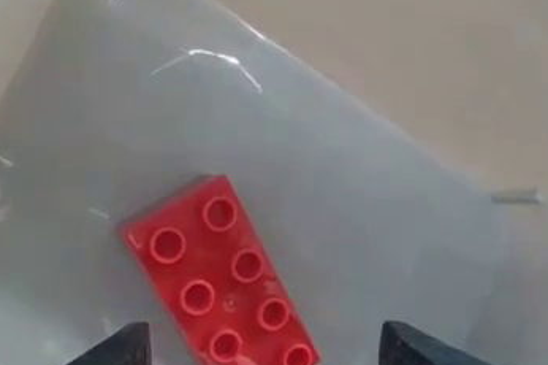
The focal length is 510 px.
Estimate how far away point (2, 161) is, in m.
0.145
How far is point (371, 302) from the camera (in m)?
0.183
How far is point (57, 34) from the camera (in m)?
0.142
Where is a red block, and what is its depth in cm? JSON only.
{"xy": [192, 240], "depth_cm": 14.3}
